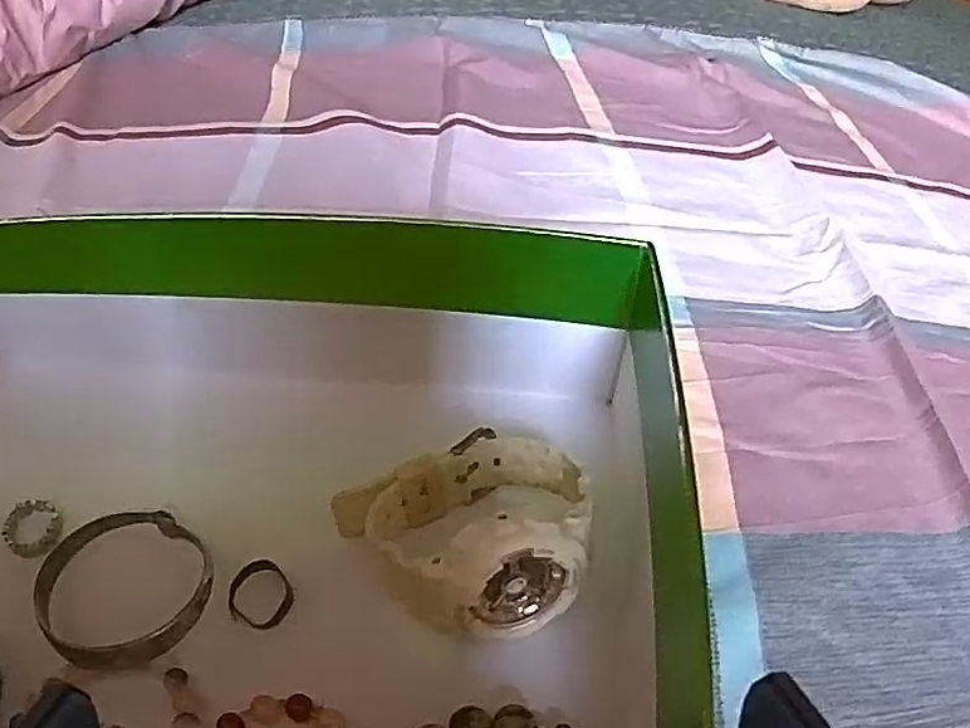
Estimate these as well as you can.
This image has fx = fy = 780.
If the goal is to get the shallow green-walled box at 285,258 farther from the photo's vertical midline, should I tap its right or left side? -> Right.
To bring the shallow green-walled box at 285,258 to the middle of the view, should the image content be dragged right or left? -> Right.
